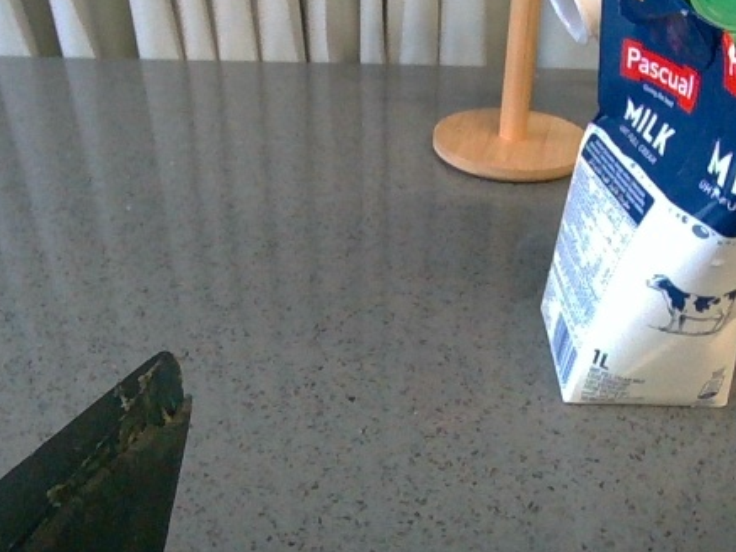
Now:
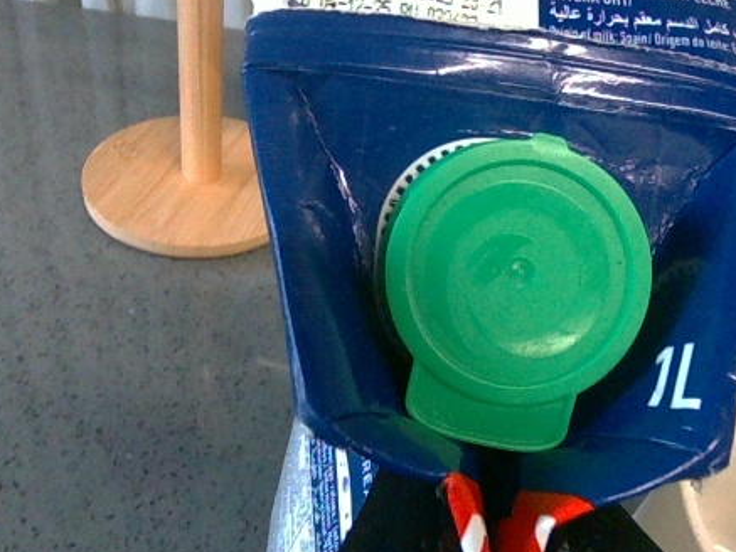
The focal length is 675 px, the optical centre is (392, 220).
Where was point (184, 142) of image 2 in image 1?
[504, 111]
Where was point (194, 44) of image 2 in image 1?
[522, 36]
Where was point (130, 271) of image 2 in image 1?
[491, 190]
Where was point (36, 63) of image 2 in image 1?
[353, 95]
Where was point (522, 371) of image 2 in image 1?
moved
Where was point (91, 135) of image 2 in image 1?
[417, 128]
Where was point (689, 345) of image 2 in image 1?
moved
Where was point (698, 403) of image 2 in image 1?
moved
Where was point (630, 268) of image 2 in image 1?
moved
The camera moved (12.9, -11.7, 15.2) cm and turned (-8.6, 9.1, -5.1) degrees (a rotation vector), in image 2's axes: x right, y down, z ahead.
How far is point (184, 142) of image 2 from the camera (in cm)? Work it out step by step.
Match in image 1: (504, 111)
Lens distortion: small
Corrected for the turn = (504, 111) rotated by (8.6, -9.1, 5.1) degrees = (412, 12)
Shift in x = 412 - 184 = 228 px
Pixels from centre = 412 - 392 = 20 px
Depth = (focal length * move right - pixels from centre * move ahead) / shift = (675 * 12.9 - 20 * 15.2) / 228 = (8707.5 - 304) / 228 = 8403.5 / 228 = 36.9 cm
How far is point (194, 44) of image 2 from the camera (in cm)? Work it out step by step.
Match in image 1: (522, 36)
Lens distortion: small
Corrected for the turn = (522, 36) rotated by (8.6, -9.1, 5.1) degrees = (438, -65)
Shift in x = 438 - 194 = 244 px
Pixels from centre = 438 - 392 = 46 px
Depth = (focal length * move right - pixels from centre * move ahead) / shift = (675 * 12.9 - 46 * 15.2) / 244 = (8707.5 - 699.2) / 244 = 8008.3 / 244 = 32.8 cm
